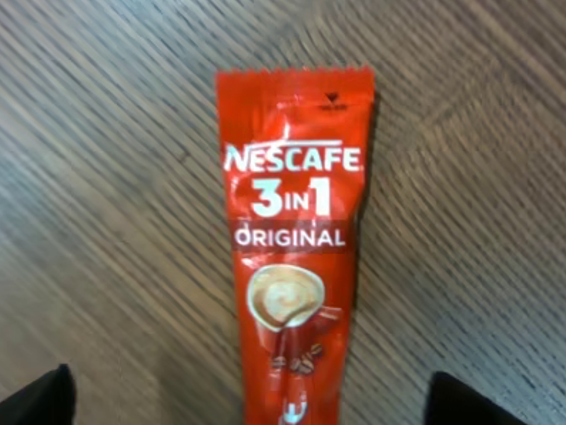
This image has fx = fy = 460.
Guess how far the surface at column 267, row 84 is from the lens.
10.3 centimeters

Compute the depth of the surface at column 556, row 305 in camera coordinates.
11.7 centimeters

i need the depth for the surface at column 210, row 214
11.8 centimeters

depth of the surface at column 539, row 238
11.4 centimeters

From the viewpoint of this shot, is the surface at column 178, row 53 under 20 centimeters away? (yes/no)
yes

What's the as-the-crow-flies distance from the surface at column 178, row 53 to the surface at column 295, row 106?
3.2 centimeters

